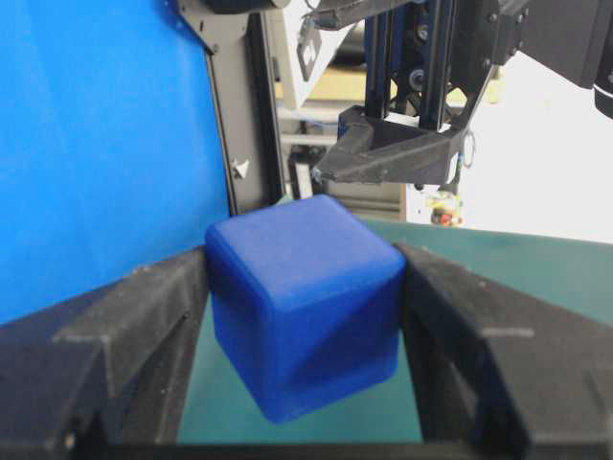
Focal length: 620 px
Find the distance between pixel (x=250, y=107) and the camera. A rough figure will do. Roughly 811 mm.
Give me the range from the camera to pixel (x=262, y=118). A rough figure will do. Roughly 851 mm.
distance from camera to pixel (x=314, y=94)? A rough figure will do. Roughly 2796 mm.
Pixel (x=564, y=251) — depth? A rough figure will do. Roughly 783 mm.
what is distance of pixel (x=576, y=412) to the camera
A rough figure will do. Roughly 78 mm.
